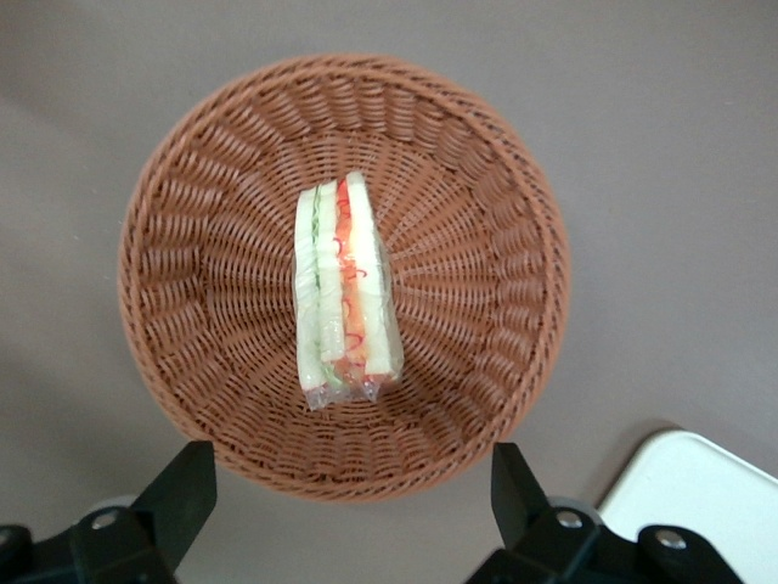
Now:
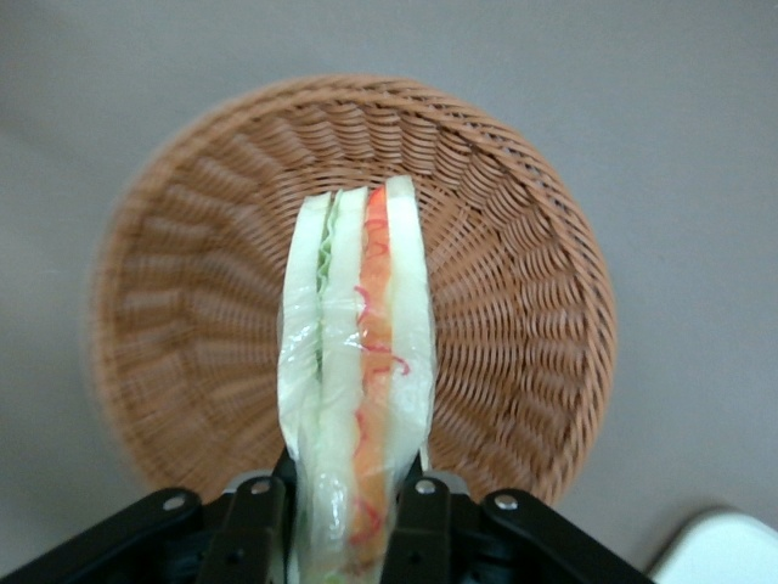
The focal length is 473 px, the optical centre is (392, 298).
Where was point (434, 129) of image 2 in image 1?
[412, 98]
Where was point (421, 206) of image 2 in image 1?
[403, 168]
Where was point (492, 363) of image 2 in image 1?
[469, 303]
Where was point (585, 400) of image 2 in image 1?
[546, 325]
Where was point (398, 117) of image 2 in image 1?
[381, 89]
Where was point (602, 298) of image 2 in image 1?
[556, 236]
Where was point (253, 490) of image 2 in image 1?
on the gripper
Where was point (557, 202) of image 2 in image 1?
[516, 156]
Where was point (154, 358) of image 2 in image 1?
[174, 307]
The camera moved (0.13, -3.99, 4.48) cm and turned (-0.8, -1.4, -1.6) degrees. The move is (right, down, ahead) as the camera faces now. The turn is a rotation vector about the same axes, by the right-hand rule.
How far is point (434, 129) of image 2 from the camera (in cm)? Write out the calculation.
In image 1: (412, 98)
Lens distortion: small
With the camera's turn undone = (412, 98) rotated by (0.8, 1.4, 1.6) degrees = (429, 91)
Shift in y = 91 − 129 = -38 px
Pixels from centre = 91 − 298 = -207 px
Depth = (focal length × move down − pixels from centre × move ahead) / shift = (473 × (-3.99) − (-207) × 4.48) / (-38) = (-1887.27 − (-927.36)) / (-38) = -959.91 / (-38) = 25.3 cm
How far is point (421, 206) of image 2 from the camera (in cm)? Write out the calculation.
In image 1: (403, 168)
Lens distortion: small
With the camera's turn undone = (403, 168) rotated by (0.8, 1.4, 1.6) degrees = (418, 161)
Shift in y = 161 − 206 = -45 px
Pixels from centre = 161 − 298 = -137 px
Depth = (focal length × move down − pixels from centre × move ahead) / shift = (473 × (-3.99) − (-137) × 4.48) / (-45) = (-1887.27 − (-613.76)) / (-45) = -1273.51 / (-45) = 28.3 cm
